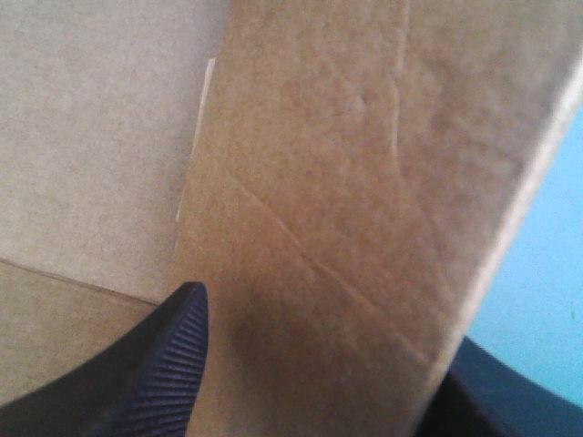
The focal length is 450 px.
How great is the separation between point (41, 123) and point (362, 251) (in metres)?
0.17

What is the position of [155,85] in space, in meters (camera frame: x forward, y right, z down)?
(0.192, -0.057, -0.048)

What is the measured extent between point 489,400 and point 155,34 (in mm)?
178

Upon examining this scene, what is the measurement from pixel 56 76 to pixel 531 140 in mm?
191

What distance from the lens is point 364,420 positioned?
90 mm

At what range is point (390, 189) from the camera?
0.09m

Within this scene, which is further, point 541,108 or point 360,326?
point 360,326

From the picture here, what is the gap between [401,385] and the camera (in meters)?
0.08

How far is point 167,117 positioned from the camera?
0.19 metres

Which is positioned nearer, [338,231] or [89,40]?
[338,231]

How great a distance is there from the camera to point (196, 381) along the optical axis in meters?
0.11

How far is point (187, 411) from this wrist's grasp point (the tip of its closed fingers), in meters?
0.04

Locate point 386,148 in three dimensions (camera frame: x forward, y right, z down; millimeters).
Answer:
(88, 19, -10)

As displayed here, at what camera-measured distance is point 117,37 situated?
7.53 inches

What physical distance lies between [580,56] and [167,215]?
0.543 ft

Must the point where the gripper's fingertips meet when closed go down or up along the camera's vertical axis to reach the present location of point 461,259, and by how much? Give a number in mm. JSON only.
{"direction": "up", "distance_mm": 22}

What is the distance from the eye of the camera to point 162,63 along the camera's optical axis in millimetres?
191

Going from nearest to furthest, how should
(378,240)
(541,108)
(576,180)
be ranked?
(541,108), (378,240), (576,180)

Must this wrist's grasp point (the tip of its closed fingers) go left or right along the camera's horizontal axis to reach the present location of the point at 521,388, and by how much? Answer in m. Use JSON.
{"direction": "right", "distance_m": 0.036}

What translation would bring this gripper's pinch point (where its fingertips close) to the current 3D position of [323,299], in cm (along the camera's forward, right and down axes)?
(-2.2, 0.6, -0.9)

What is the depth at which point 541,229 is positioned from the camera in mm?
190

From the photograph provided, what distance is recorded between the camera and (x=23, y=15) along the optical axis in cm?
19.3

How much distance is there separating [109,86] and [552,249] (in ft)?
0.66

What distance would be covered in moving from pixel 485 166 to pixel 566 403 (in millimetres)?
39

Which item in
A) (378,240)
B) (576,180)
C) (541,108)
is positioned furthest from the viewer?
(576,180)

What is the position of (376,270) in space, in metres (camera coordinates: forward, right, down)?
(0.089, 0.017, 0.014)

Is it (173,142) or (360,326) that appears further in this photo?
(173,142)
